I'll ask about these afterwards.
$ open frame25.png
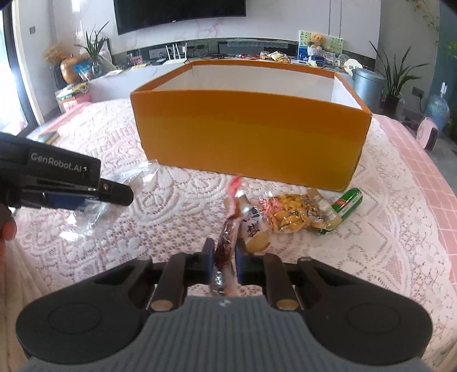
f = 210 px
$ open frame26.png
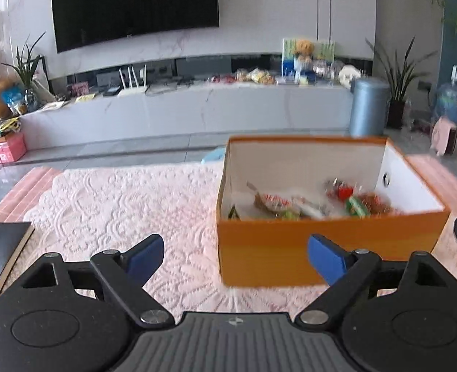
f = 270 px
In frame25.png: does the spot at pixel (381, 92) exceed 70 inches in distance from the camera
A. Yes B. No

B. No

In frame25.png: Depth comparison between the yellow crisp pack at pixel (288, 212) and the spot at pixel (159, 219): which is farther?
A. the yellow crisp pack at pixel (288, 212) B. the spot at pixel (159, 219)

B. the spot at pixel (159, 219)

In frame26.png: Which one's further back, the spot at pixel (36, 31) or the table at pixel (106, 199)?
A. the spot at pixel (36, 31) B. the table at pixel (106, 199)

A. the spot at pixel (36, 31)

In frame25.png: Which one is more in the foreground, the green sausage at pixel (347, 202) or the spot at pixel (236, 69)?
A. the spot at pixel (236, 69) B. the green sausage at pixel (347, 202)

B. the green sausage at pixel (347, 202)

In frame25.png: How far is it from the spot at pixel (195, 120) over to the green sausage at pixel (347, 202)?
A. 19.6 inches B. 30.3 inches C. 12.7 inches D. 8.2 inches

D. 8.2 inches

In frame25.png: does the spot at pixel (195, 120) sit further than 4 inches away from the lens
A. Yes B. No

A. Yes

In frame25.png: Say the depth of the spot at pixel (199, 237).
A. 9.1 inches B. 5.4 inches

A. 9.1 inches

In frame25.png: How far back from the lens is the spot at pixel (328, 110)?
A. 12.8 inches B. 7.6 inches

B. 7.6 inches

